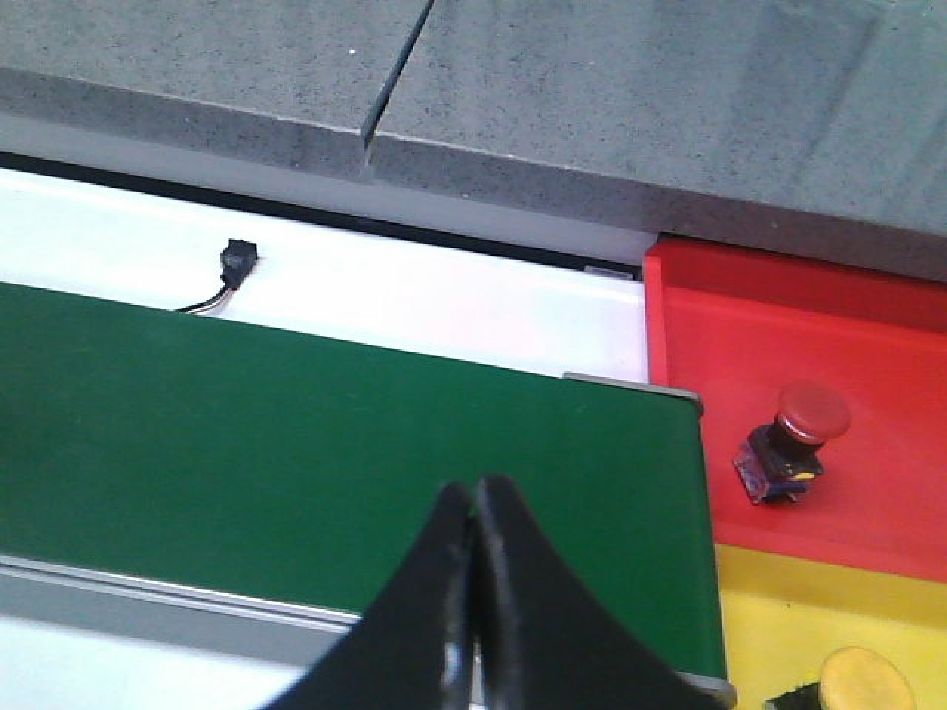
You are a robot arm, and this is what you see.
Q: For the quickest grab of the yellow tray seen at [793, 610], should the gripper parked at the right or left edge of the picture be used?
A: Right.
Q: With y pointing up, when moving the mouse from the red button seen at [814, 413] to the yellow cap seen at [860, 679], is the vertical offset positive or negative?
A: Negative.
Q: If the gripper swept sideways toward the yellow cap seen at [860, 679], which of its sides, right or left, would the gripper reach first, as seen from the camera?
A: Left.
